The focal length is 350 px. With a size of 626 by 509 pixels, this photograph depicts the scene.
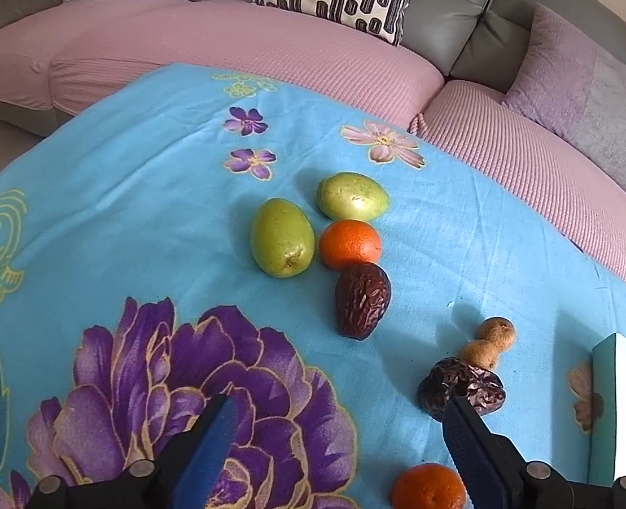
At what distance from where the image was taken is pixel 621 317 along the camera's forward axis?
0.274m

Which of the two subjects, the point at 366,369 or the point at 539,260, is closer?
the point at 366,369

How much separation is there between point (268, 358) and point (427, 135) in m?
0.403

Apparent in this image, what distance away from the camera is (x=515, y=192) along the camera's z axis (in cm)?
39.7

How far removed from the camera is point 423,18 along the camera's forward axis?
71.4 centimetres

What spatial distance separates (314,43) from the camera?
21.03 inches

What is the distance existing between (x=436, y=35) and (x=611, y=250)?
681 millimetres

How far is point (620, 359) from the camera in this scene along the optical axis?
190mm

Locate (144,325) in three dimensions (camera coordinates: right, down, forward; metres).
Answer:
(-0.090, 0.035, 0.165)

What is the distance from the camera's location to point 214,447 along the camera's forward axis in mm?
89

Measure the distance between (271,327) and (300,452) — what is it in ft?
0.227

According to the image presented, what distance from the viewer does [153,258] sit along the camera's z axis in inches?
7.62

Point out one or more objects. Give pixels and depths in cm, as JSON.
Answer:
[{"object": "date", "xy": [363, 299], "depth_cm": 18.4}, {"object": "blue floral cloth", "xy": [117, 202], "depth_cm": 21.4}, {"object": "pink-covered sofa", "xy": [230, 44], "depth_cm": 47.9}]

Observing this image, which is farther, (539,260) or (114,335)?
(539,260)

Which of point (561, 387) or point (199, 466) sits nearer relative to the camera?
point (199, 466)

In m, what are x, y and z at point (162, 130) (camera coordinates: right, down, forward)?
(-0.132, -0.112, 0.272)

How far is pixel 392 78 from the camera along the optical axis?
1.715 ft

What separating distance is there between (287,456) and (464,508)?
0.103 m
